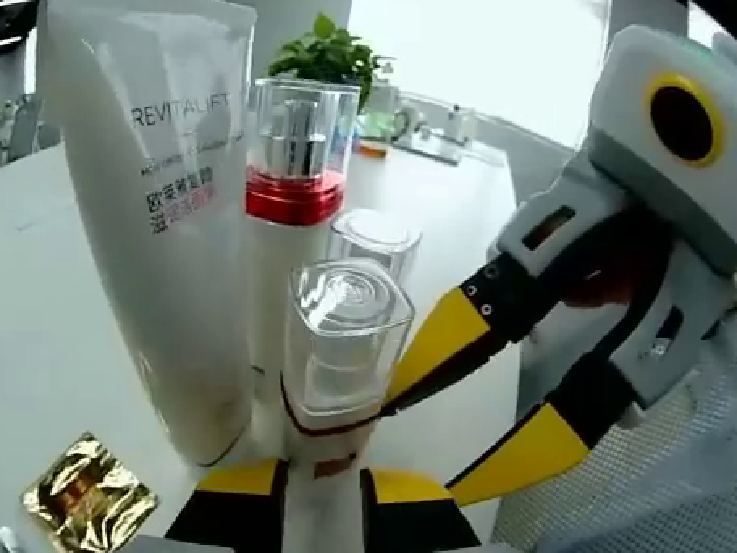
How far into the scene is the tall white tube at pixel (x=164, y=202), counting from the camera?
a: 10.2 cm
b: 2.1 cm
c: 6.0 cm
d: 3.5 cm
c: 6.0 cm
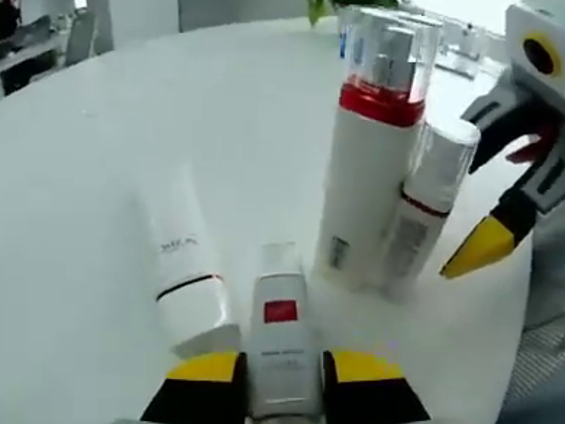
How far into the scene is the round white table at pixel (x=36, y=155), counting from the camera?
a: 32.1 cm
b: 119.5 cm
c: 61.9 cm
a: 32.1 cm
